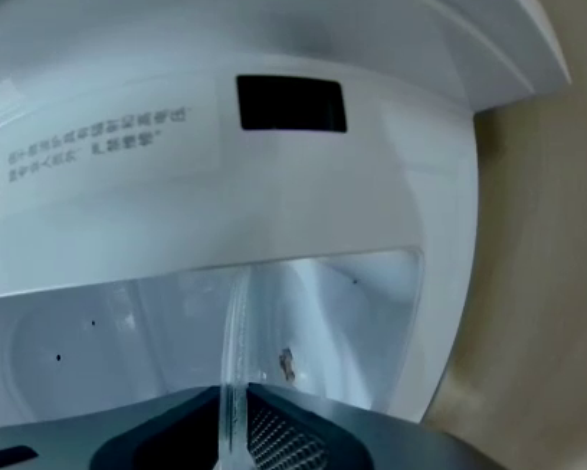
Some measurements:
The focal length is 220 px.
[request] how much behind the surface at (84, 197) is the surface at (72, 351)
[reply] 79 mm
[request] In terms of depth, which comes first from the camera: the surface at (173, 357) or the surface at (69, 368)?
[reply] The surface at (69, 368)
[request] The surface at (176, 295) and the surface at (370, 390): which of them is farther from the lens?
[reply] The surface at (176, 295)
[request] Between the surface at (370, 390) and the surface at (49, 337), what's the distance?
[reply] 225 mm
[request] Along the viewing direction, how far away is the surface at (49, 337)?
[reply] 89 mm
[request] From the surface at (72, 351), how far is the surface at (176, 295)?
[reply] 145 mm
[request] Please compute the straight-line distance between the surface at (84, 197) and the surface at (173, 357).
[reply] 322 mm
